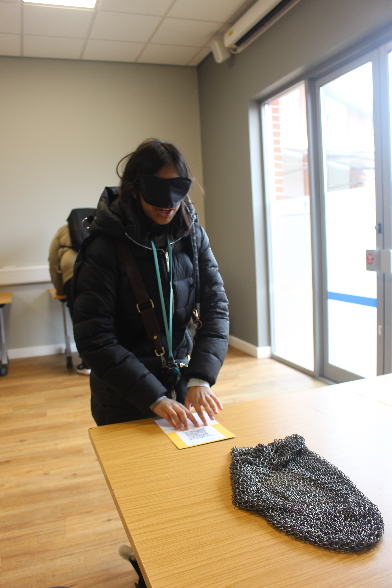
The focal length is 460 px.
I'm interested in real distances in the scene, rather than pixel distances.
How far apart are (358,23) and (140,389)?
264 cm

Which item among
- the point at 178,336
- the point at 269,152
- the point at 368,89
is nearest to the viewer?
the point at 178,336

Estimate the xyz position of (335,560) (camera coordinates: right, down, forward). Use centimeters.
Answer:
(22, 42, 72)

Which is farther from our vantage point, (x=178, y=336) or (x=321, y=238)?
(x=321, y=238)

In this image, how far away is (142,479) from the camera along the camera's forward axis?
985 mm

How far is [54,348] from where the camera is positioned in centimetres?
506

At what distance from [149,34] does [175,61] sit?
813mm

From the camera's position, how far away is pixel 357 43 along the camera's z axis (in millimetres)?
2938

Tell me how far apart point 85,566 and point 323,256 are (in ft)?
8.78

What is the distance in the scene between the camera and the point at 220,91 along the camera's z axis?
4715mm

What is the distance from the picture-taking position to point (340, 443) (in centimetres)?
109

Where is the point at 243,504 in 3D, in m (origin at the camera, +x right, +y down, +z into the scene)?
(0.09, 0.39, 0.86)

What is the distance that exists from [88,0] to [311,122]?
77.7 inches

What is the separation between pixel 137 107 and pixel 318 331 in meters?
3.22

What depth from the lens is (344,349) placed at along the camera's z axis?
11.3 feet

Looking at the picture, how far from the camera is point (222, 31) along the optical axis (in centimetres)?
428

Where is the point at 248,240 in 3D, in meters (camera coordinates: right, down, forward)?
(0.51, -0.52, 4.43)

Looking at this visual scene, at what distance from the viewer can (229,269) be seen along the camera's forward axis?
16.0 feet

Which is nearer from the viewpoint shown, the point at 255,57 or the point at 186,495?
the point at 186,495

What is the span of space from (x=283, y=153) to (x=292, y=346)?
1.72 m

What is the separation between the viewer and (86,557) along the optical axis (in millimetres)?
1787

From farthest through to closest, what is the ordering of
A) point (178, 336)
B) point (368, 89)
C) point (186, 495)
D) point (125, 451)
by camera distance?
1. point (368, 89)
2. point (178, 336)
3. point (125, 451)
4. point (186, 495)

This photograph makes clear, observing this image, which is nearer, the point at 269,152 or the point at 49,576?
the point at 49,576
